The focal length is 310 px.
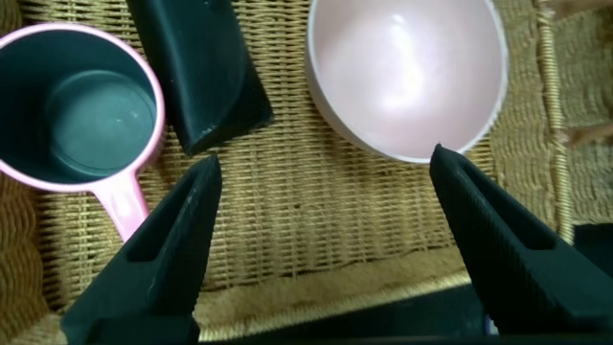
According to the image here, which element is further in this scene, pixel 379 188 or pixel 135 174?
pixel 379 188

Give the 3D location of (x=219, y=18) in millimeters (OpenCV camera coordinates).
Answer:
(-54, -103, 208)

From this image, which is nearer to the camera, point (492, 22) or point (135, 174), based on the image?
point (135, 174)

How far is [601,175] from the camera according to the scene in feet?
0.992

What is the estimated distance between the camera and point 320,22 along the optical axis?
0.202m

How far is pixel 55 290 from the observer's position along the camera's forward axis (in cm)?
20.4

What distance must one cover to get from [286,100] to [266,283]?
5.74 inches

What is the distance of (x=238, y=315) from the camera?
0.607ft

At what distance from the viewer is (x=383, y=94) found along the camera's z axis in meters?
0.260

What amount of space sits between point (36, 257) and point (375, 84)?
272mm

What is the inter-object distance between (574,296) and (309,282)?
0.186 metres

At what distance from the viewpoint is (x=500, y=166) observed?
0.990 feet

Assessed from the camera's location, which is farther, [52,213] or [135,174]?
[52,213]

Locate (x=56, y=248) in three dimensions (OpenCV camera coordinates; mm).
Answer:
(-164, 52, 206)

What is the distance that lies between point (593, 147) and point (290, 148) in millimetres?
306

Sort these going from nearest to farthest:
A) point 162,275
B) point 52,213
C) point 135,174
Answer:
point 162,275 → point 135,174 → point 52,213

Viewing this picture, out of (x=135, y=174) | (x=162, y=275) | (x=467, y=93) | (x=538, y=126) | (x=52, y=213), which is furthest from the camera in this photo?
(x=538, y=126)

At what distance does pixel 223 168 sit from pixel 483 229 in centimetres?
18.6

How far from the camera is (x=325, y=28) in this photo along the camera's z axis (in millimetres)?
215

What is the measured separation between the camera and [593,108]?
12.02 inches

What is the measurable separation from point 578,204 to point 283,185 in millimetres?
319

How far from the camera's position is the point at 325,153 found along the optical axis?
10.26 inches

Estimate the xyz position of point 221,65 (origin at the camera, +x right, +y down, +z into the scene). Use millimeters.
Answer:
(-52, -70, 205)
